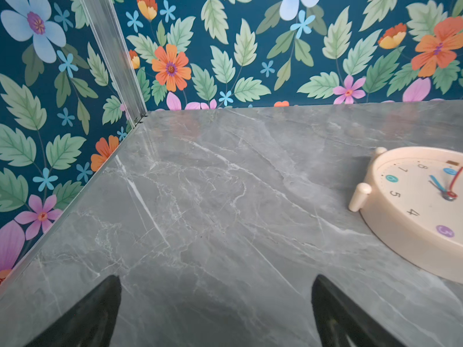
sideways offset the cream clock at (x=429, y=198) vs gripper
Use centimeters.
19.5 to the right

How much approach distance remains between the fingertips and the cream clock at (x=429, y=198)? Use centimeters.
8.5

